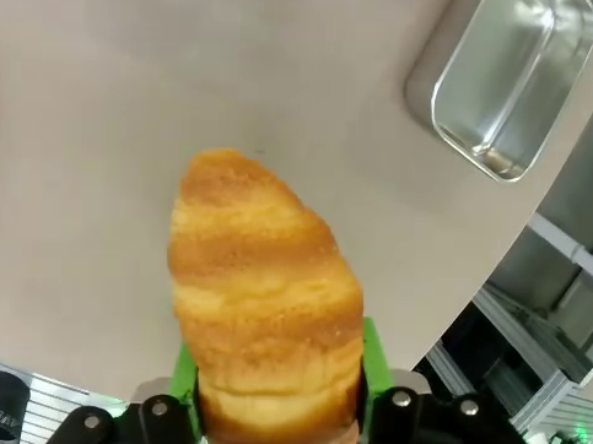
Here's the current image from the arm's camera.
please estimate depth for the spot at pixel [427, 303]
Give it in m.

0.455 m

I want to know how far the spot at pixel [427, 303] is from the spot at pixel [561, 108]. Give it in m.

0.242 m

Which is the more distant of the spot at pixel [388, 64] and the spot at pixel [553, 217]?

the spot at pixel [553, 217]

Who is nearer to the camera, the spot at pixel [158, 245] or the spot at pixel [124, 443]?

the spot at pixel [124, 443]

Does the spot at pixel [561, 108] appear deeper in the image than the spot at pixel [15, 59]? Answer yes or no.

yes

